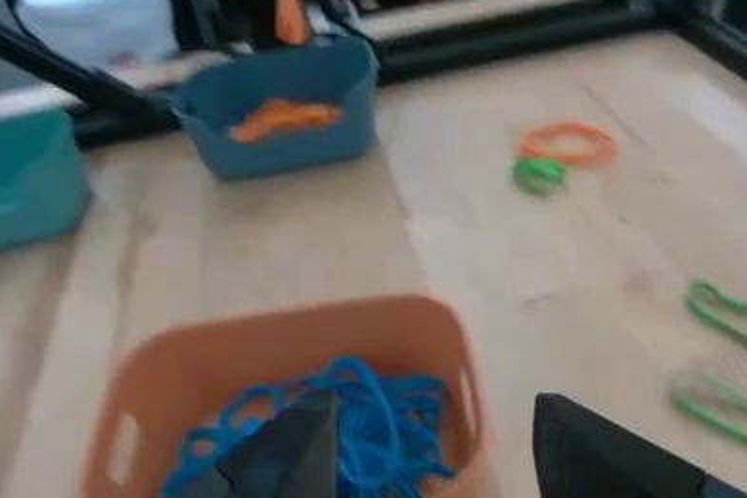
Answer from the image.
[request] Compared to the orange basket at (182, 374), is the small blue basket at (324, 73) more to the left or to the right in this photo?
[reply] right
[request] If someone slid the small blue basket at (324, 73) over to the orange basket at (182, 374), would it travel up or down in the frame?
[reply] down
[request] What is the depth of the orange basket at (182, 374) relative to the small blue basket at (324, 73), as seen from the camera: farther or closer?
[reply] closer
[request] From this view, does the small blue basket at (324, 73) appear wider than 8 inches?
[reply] no
